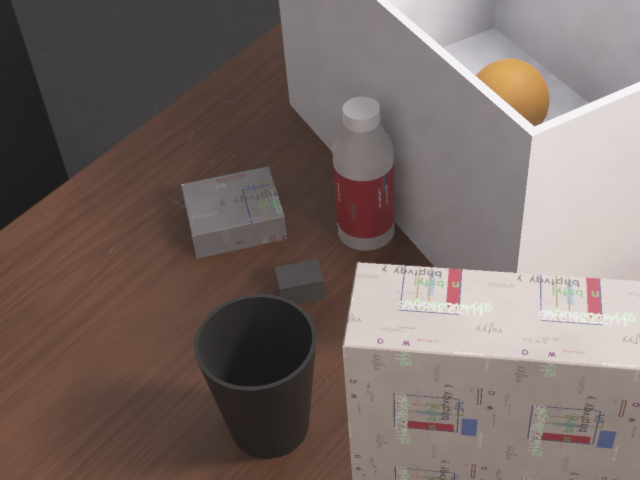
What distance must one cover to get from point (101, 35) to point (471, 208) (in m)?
2.248

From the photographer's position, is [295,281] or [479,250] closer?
[479,250]

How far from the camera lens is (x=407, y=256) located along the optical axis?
879 mm

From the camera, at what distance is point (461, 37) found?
1.096 meters

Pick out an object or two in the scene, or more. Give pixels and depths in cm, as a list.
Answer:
- bottle (364, 177): 82.5 cm
- cup (260, 357): 75.5 cm

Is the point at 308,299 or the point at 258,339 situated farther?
the point at 308,299

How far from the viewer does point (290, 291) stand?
2.736ft

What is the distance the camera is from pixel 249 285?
0.866m

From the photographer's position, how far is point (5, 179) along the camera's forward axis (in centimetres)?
206.4

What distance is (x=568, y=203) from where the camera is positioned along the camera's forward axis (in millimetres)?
712

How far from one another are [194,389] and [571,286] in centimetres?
37.3

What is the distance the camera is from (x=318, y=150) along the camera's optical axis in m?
0.987

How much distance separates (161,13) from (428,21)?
6.403ft

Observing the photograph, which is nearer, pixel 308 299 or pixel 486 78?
pixel 308 299

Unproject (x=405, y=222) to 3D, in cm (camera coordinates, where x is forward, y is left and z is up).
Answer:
(88.8, -7.6, 1.6)

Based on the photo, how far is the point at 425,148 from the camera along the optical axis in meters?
0.792

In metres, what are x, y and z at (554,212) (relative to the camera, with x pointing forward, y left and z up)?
(0.711, -0.167, 0.020)

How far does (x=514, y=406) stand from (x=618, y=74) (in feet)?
1.752
